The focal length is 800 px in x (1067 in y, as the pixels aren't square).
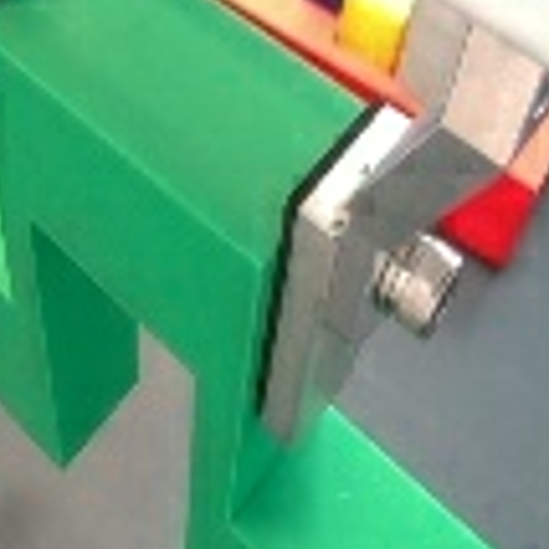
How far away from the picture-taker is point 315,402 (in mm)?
134

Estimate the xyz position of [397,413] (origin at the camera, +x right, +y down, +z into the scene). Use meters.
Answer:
(0.066, 0.058, 0.460)

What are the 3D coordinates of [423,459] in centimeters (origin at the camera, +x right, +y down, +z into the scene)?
(7.8, 7.5, 44.7)

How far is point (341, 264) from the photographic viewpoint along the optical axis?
11.2 cm

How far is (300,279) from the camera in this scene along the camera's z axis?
0.383 ft

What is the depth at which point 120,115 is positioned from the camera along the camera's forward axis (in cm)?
12.7

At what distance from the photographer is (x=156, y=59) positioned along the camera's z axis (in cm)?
13.5

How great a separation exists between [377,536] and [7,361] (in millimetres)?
96

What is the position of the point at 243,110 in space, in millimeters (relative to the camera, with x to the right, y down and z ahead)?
(-5, -19, 131)

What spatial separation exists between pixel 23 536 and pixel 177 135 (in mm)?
306

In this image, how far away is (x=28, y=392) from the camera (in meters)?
0.196

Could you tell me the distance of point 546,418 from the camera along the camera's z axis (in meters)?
0.473

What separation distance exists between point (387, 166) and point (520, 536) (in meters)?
0.363

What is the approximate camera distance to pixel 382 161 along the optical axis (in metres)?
0.110

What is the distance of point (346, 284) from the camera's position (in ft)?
0.377

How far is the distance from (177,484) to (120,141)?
0.308 m

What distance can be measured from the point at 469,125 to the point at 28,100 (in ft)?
0.240
